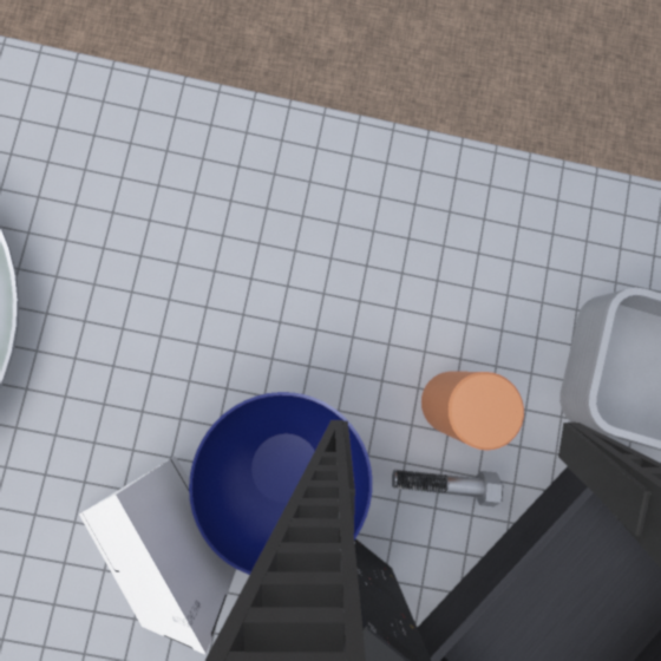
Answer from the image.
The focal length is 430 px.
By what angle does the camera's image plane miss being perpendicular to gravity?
6 degrees
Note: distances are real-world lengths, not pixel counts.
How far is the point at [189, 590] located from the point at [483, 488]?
17.7 centimetres
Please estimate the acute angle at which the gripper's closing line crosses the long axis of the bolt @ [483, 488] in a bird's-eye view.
6 degrees
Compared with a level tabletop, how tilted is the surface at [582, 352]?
90 degrees
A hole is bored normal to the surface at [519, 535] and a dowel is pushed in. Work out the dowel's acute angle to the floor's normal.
90 degrees
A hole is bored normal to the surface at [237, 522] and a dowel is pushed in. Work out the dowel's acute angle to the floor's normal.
49 degrees
